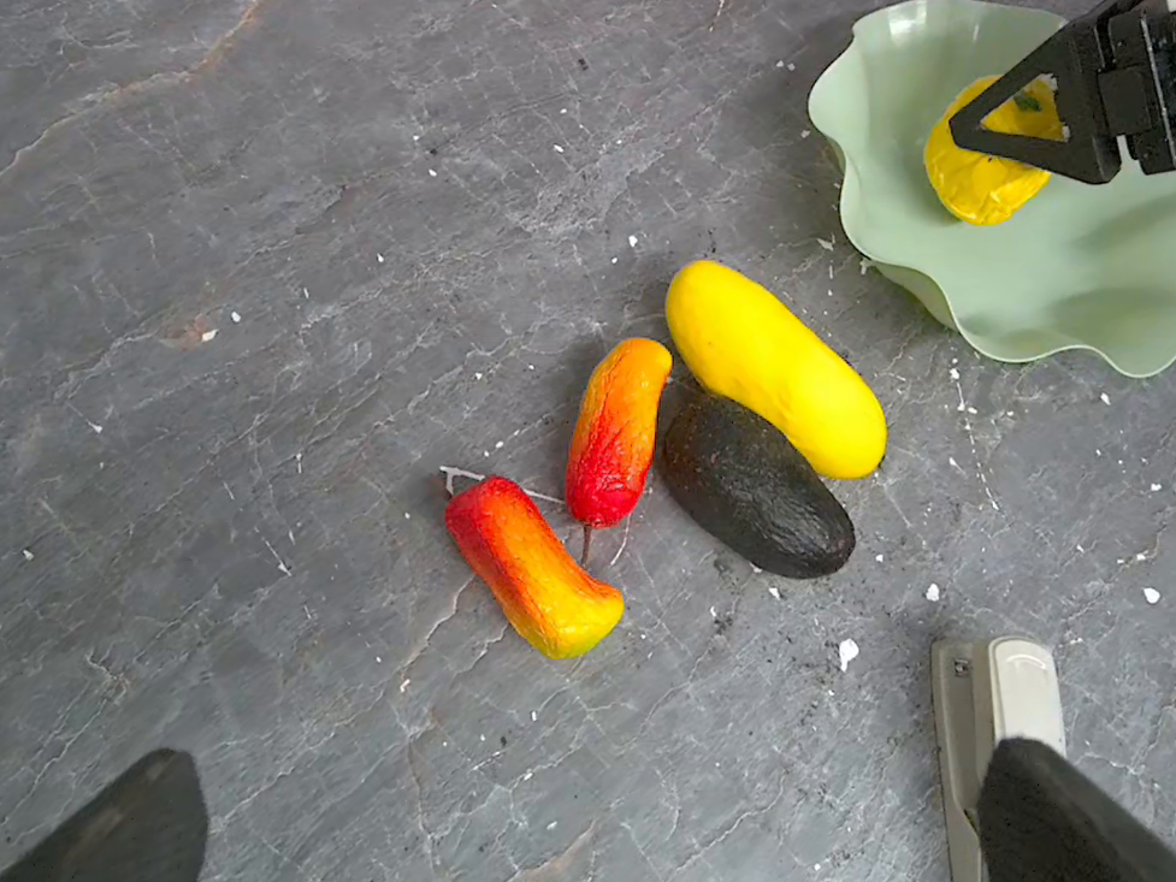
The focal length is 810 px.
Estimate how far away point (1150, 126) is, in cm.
33.3
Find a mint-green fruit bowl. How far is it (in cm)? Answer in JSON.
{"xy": [1106, 270], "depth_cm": 45.0}
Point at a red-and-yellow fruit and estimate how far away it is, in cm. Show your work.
Position in the image: (609, 460)
Edge pixels: (596, 527), (635, 338)
Apparent span = sqrt((635 - 596)**2 + (527 - 338)**2) = 193 px
True span ~ 8.1 cm
Distance = focal length * true span / apparent span = 810 * 8.1 / 193 = 34.0 cm
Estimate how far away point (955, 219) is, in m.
0.472
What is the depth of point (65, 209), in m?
0.395
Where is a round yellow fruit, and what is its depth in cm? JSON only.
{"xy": [986, 184], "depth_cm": 42.5}
